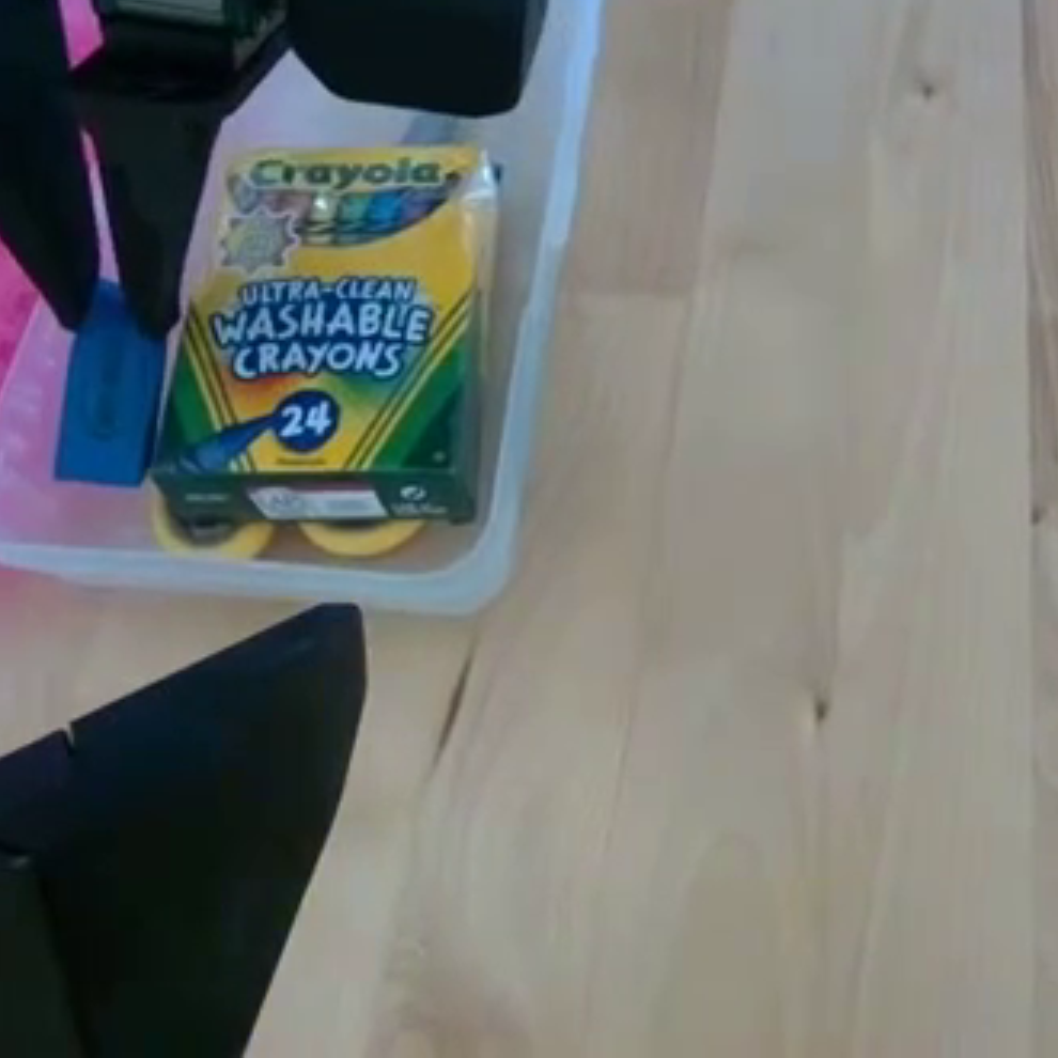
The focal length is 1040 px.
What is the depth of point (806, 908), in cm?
22.9
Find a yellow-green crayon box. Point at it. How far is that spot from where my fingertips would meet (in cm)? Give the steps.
Where the fingertips would meet: at (737, 674), depth ≈ 11.0 cm
Yellow-green crayon box: at (322, 418), depth ≈ 24.1 cm
Forward = object depth − fingertip depth = 24.1 − 11.0 = 13.1 cm
Right of the fingertips ≈ -8.4 cm
Down from the fingertips ≈ -3.6 cm
Total distance = √(forward² + right² + down²) = √(13.1² + (-8.4)² + (-3.6)²) = 16.0 cm
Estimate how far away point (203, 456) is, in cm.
23.9
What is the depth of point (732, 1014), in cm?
22.1
